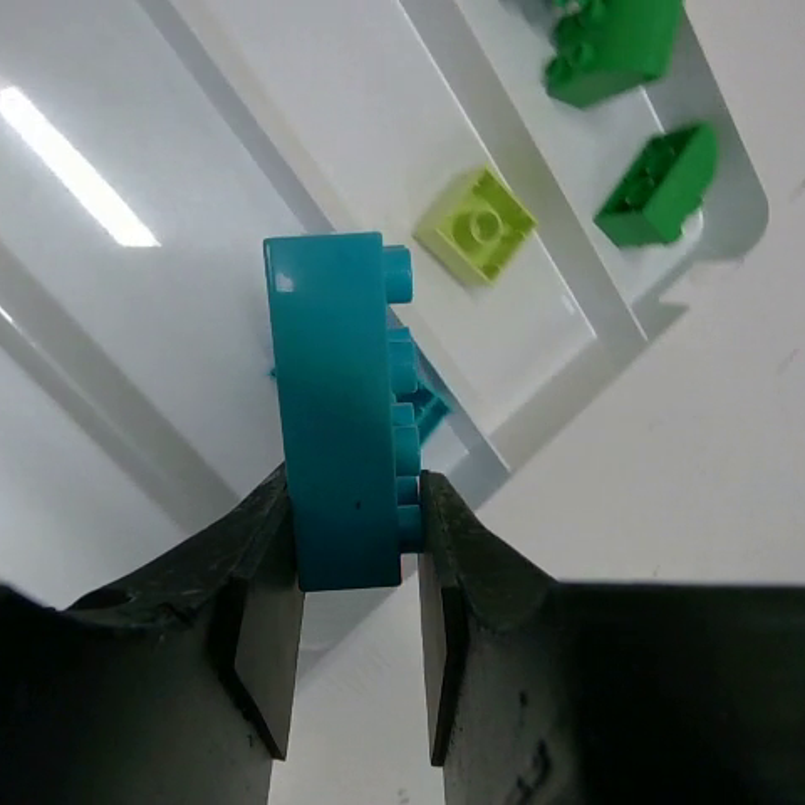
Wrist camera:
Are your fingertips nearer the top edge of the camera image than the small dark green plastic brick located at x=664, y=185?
no
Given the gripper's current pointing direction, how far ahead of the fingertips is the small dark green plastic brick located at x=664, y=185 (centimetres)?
15.2
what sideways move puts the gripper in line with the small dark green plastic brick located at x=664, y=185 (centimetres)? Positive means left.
-11.3
